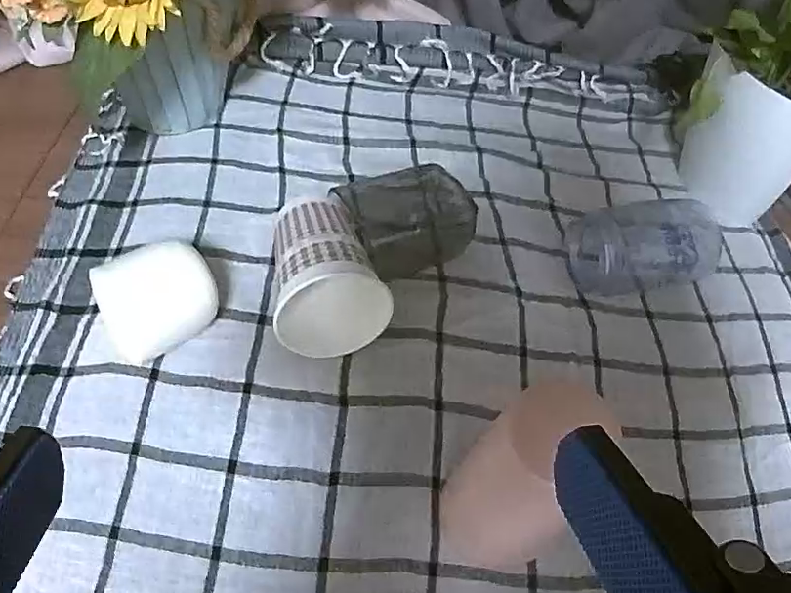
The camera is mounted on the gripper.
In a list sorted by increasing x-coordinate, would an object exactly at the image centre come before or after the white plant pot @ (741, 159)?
before

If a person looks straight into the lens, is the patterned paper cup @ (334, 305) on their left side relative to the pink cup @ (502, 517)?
no

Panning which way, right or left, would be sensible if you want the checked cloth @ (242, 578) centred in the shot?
left

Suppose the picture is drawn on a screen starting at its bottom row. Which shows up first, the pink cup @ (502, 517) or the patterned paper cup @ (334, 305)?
the pink cup

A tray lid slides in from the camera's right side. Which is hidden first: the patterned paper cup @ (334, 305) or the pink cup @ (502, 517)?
the pink cup

